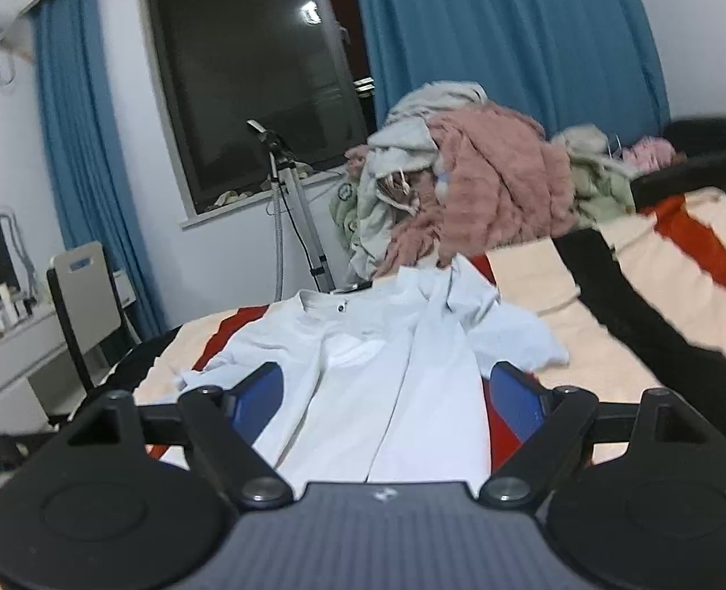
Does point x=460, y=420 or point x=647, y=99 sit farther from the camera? point x=647, y=99
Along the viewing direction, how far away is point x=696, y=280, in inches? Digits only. 17.1
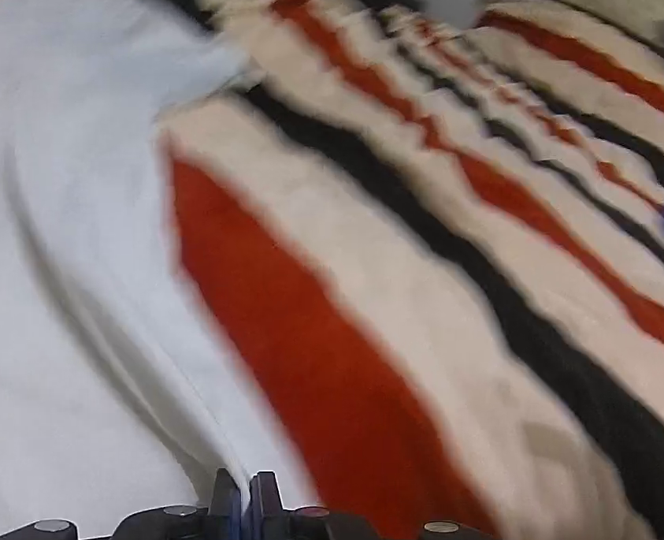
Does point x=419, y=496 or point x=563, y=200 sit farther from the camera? point x=563, y=200
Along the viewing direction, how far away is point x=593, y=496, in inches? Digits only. 11.2
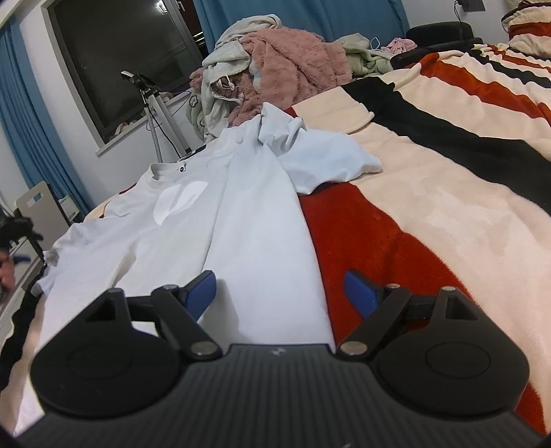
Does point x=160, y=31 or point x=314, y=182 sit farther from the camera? point x=160, y=31
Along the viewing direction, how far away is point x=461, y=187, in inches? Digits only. 7.6
